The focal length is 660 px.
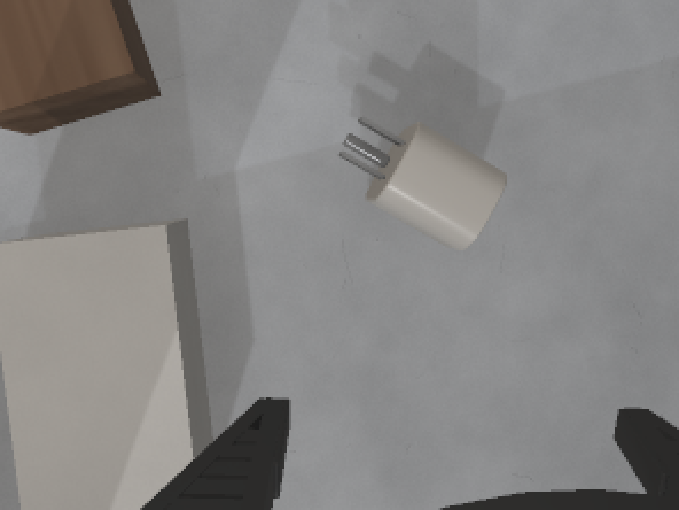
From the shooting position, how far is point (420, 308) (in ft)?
0.801

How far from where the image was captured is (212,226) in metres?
0.233

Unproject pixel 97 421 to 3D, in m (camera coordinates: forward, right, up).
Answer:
(0.187, -0.067, -0.046)

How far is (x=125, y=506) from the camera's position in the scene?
19.0cm

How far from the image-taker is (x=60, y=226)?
0.228 meters

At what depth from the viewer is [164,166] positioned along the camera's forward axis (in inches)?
9.04

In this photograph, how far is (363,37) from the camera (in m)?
0.233

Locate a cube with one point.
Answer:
[35,26]

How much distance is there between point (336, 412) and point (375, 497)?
1.39 inches

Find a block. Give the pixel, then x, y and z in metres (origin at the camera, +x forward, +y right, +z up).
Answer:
(97, 375), at (0.186, -0.067, -0.033)

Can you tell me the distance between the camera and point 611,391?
25.5 centimetres

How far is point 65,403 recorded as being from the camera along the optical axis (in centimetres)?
18.6

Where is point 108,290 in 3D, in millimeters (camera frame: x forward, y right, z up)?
(184, -64, -10)

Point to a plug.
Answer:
(430, 182)
